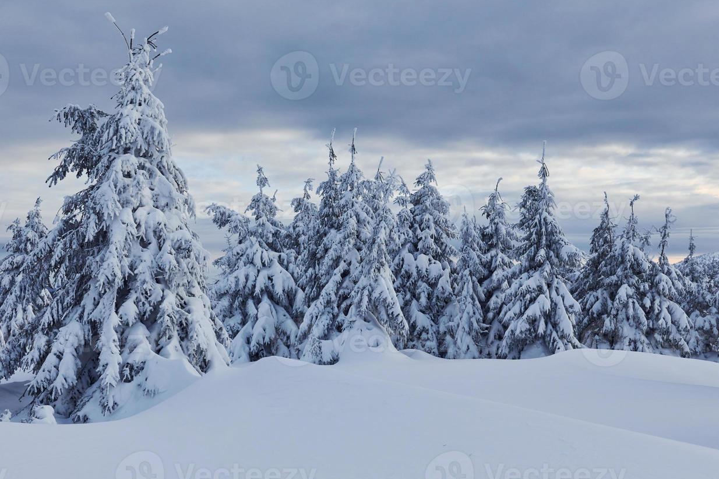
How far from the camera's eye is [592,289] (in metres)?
31.7

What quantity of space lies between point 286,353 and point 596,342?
18.5 m

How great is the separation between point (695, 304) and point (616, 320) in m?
16.5

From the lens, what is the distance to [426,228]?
27651 mm

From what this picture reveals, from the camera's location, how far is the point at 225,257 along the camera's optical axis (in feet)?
94.2

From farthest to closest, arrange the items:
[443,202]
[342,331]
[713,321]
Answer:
[713,321] > [443,202] > [342,331]

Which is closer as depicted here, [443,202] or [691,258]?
[443,202]

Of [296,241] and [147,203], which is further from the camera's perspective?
[296,241]

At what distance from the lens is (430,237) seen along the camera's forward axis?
27.6 meters

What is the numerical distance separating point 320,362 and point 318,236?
653cm

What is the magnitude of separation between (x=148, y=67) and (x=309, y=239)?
13458 millimetres

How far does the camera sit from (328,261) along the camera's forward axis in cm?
2324

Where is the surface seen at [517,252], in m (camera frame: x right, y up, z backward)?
(8.14, -0.67, -25.95)

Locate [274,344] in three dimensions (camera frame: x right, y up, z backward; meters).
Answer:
(-4.34, -5.34, -24.94)

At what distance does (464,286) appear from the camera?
2711 centimetres

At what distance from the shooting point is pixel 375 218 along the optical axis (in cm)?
2516

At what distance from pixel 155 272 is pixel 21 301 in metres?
4.44

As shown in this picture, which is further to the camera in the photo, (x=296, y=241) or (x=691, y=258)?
(x=691, y=258)

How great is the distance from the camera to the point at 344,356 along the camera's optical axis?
70.5 feet

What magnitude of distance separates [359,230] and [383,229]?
1859 mm

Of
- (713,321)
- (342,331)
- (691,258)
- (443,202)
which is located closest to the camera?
(342,331)

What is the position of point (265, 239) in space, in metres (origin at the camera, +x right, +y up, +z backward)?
(-5.04, 0.01, -26.13)

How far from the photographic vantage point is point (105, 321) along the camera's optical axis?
11.9m
